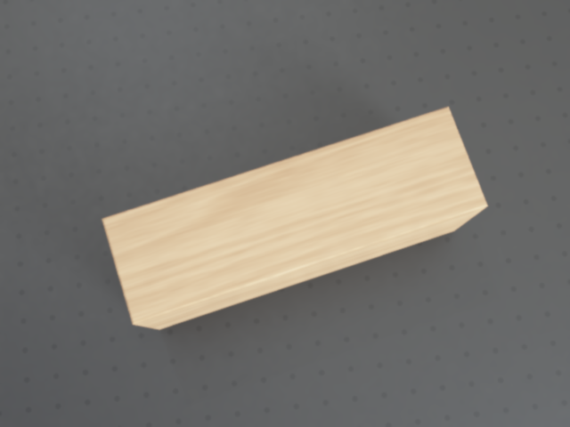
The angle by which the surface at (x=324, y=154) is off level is 0 deg.
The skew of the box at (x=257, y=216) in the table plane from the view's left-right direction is 18 deg.
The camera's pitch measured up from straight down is 11 deg.
